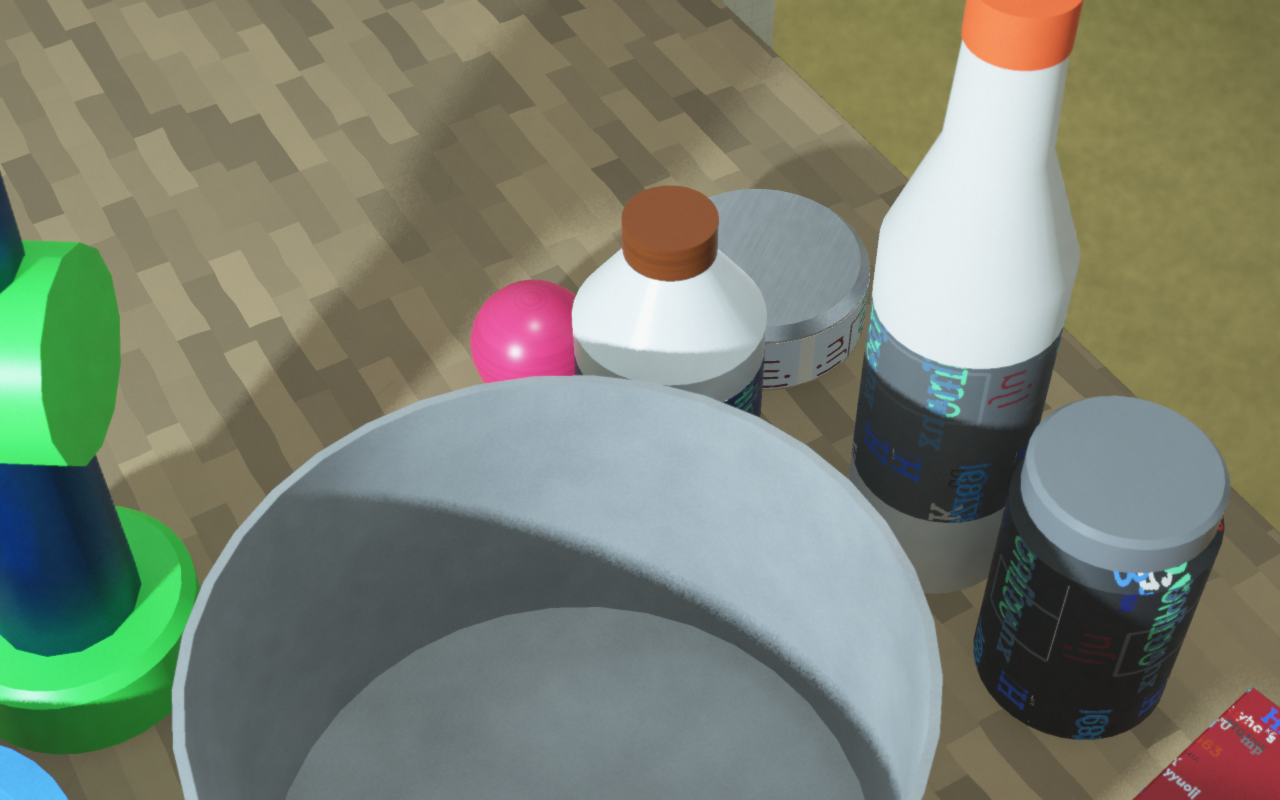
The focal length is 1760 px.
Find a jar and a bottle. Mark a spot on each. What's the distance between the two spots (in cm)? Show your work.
Jar: at (1099, 565), depth ≈ 50.6 cm
Bottle: at (970, 298), depth ≈ 51.0 cm
Offset in the image plane ≈ 8.5 cm
Depth offset = 51.0 − 50.6 = 0.4 cm
Total distance = √(offset in the image plane² + depth offset²) = √(8.5² + 0.4²) = 8.5 cm
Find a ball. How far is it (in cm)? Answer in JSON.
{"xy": [524, 332], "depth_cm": 64.0}
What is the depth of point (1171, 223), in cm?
191.6
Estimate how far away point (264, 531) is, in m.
0.498
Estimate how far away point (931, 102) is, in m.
2.058
